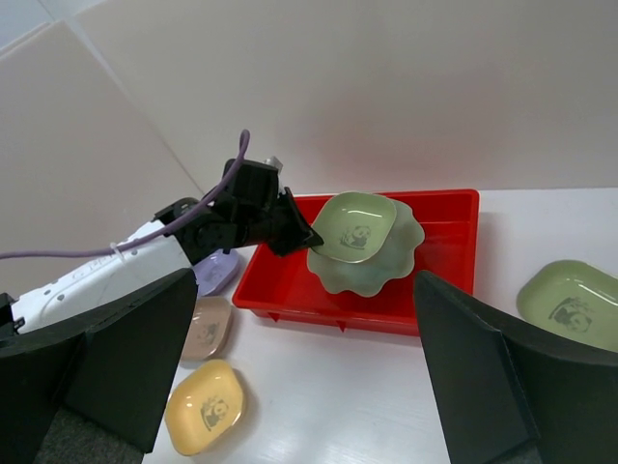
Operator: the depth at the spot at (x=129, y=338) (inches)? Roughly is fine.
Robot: It's 4 in away.
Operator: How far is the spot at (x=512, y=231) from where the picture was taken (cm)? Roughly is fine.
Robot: Around 71 cm.
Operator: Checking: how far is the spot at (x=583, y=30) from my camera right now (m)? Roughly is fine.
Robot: 0.52 m or so.
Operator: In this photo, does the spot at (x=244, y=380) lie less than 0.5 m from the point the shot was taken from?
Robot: no
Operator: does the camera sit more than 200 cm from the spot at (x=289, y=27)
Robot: no
